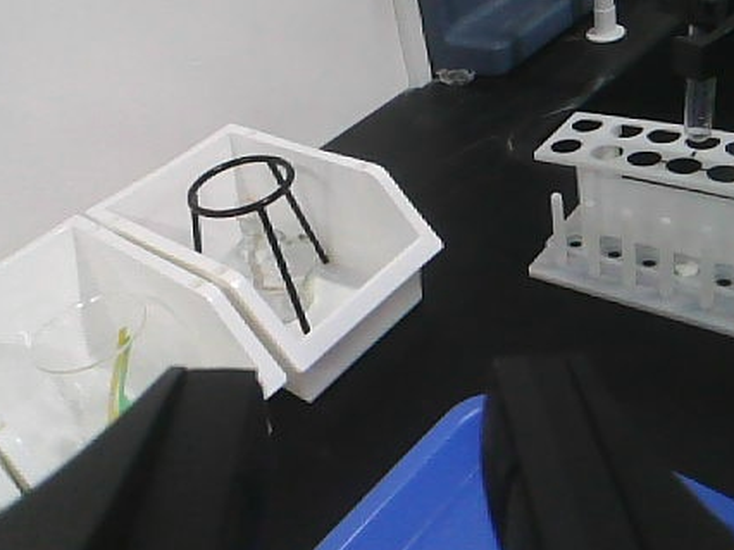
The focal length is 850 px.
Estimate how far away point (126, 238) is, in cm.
63.7
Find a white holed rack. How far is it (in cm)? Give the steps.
Position in the image: (695, 233)
Edge pixels: (685, 322), (719, 131)
Size in pixels = √((719 - 685)² + (322 - 131)²) = 194 px
Physical size ≈ 13.7 cm
Depth = focal length × physical size / size in pixels = 850 × 13.7 / 194 = 60.0 cm
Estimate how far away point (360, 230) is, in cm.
68.4
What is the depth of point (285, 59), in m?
0.869
